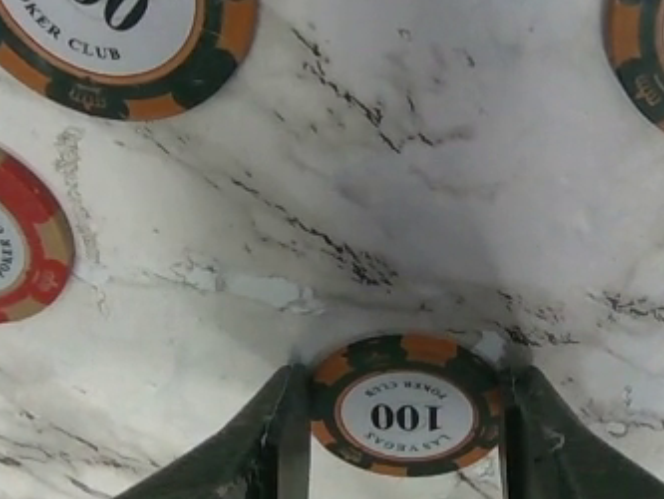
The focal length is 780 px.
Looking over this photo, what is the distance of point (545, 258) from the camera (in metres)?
0.126

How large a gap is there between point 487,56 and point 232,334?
0.071 metres

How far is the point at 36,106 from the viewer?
0.403 ft

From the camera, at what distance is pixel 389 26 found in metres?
0.106

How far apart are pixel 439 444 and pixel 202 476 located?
0.075 meters

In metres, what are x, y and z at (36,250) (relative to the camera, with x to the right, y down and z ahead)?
(-0.049, 0.000, 0.140)

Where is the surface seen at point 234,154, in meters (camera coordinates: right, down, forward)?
(-0.014, -0.014, 0.123)

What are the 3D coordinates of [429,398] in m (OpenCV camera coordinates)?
(0.019, 0.029, 0.150)

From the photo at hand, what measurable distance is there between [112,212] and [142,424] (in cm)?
5.5

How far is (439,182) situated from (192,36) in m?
0.041

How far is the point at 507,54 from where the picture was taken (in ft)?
0.347

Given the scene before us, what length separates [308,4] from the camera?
0.106 metres

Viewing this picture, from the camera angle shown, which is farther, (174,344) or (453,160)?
(174,344)

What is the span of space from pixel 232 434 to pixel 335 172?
0.137 ft

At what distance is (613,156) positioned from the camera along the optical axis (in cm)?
11.3

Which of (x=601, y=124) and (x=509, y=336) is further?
(x=509, y=336)

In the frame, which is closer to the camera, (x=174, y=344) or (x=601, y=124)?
(x=601, y=124)

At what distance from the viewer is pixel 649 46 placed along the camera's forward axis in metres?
0.101

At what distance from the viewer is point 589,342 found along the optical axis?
13.7 centimetres

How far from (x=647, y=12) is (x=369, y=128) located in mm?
42

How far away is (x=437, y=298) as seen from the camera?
135mm
